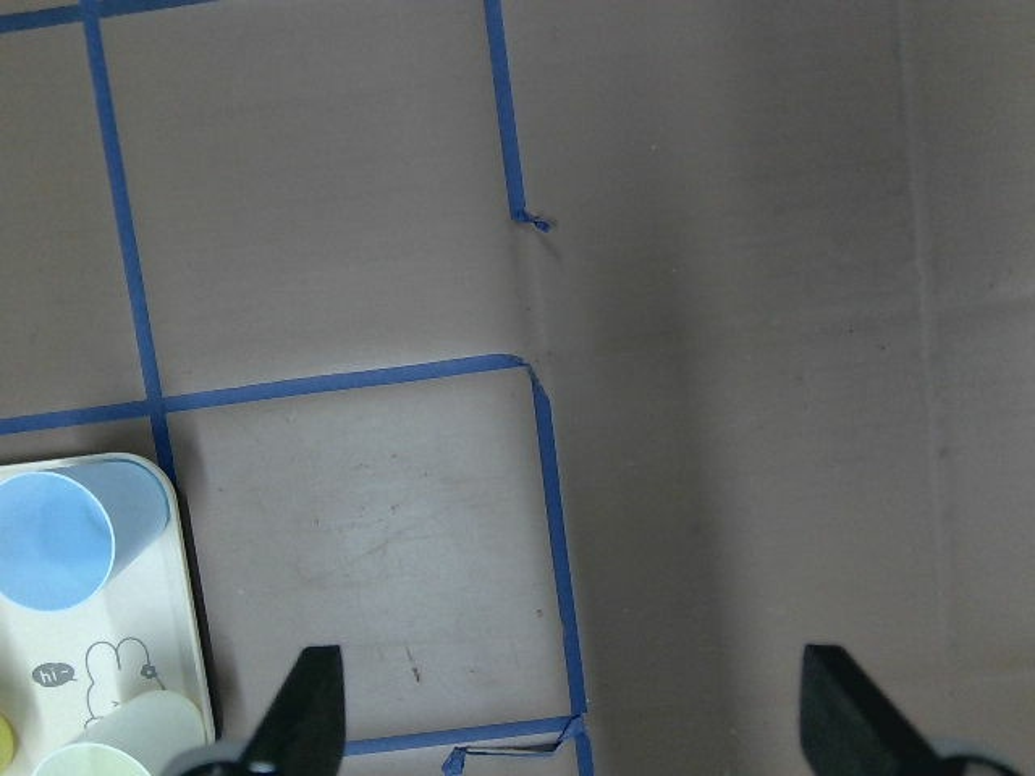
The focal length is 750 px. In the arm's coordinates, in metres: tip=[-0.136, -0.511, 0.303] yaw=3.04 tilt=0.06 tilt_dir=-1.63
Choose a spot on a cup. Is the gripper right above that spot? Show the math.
Cup: pixel (76, 524)
Going straight down, the gripper lands at: (547, 458)
Error right in the picture: about -0.293 m
Error up in the picture: about -0.033 m
Picture right, in the arm's axes = (cos(yaw), sin(yaw)) = (cos(3.04), sin(3.04)) = (-0.995, 0.101)
Picture up, in the arm's axes = (-sin(yaw), cos(yaw)) = (-0.101, -0.995)
Move = error right * picture right + error up * picture up = -0.293 * (-0.995, 0.101) + (-0.033) * (-0.101, -0.995) = (0.295, 0.003) m
Goal = tip + move = (-0.136, -0.511) + (0.295, 0.003) = (0.159, -0.508) m
Distance to move = sqrt(0.295^2 + 0.003^2) = 0.295 m
Lined up (within 0.02 m)? 0.295 >= 0.02, so no
